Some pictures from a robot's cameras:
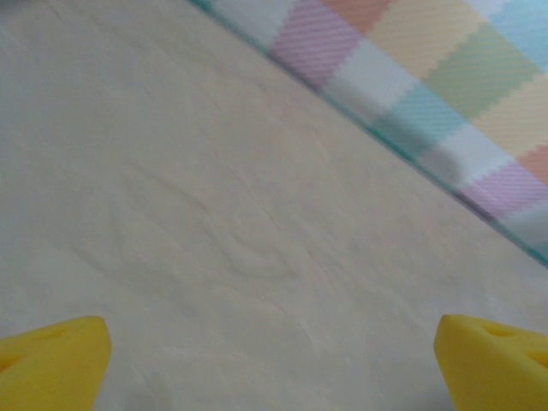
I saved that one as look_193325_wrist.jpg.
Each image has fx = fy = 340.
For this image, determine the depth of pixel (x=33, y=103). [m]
It's roughly 0.256 m from the lens.
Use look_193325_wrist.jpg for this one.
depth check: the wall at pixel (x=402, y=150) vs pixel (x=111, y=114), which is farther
The wall at pixel (x=402, y=150) is further away.
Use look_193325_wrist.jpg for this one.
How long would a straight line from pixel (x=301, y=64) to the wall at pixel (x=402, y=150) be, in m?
Best guess: 0.192 m.
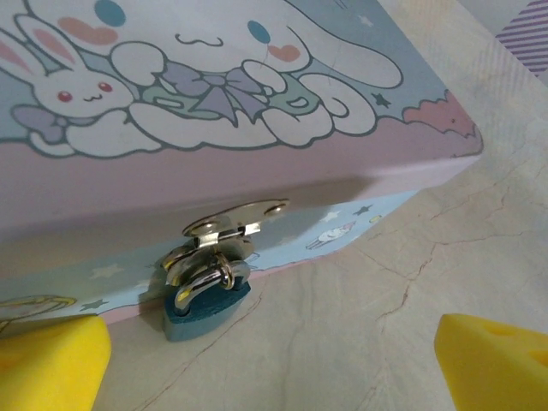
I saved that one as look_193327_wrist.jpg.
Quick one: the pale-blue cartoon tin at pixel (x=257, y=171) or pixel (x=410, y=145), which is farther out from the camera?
Pixel (x=410, y=145) lies farther out.
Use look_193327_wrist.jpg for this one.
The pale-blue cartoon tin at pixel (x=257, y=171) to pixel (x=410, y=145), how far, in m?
That's roughly 0.046 m.
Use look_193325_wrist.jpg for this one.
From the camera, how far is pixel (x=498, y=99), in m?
About 0.397 m from the camera.
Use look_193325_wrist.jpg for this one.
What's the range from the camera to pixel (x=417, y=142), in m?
Approximately 0.473 m.
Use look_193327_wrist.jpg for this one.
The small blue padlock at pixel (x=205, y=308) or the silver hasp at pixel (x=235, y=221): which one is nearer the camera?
That's the silver hasp.
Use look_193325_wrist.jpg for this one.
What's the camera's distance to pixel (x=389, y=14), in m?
Somewhere near 0.368 m.
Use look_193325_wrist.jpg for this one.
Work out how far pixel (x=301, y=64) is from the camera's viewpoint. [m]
I'd estimate 0.444 m.
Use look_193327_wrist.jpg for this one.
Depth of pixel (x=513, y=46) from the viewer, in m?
Approximately 0.500 m.
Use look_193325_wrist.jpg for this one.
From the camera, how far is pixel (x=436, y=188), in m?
It's roughly 0.471 m from the lens.
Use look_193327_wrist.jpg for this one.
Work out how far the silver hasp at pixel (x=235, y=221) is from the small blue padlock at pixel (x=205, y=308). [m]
0.036 m
